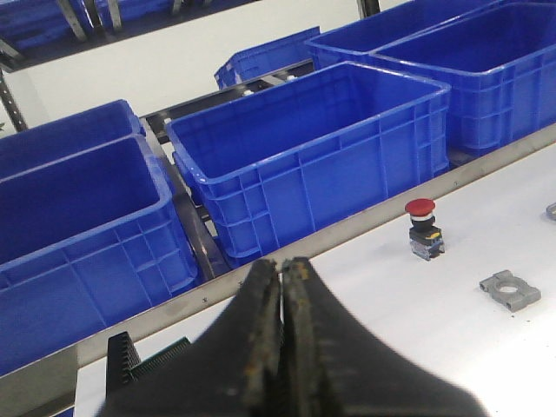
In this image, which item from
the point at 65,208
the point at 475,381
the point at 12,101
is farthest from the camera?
the point at 12,101

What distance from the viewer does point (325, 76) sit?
921 millimetres

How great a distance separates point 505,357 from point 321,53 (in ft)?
2.955

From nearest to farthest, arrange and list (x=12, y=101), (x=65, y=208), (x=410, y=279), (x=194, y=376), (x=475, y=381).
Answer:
(x=194, y=376) < (x=475, y=381) < (x=410, y=279) < (x=65, y=208) < (x=12, y=101)

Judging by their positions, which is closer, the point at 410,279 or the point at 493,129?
the point at 410,279

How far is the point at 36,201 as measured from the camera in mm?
780

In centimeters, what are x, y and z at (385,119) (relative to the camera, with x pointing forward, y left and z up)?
(64.6, -16.1, 10.6)

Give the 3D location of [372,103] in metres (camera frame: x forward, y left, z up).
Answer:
(0.892, -0.196, 0.179)

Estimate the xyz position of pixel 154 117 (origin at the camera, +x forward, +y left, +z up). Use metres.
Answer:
(1.465, 0.427, 0.245)

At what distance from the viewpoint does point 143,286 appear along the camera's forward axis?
23.22 inches

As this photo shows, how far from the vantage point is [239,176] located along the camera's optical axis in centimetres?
58.2

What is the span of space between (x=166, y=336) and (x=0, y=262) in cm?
40.8

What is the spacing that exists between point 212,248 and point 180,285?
9.4cm

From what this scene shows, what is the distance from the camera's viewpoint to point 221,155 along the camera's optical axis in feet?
2.897

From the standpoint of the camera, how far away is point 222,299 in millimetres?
637

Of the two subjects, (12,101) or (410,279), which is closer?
(410,279)

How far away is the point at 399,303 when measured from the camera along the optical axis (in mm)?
523

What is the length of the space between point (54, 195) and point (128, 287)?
12.46 inches

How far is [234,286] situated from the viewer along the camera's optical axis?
64.0 centimetres

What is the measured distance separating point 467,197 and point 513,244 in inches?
6.08

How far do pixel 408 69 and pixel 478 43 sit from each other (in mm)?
355

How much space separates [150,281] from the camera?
1.946 ft

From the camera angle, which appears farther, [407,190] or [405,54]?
[405,54]
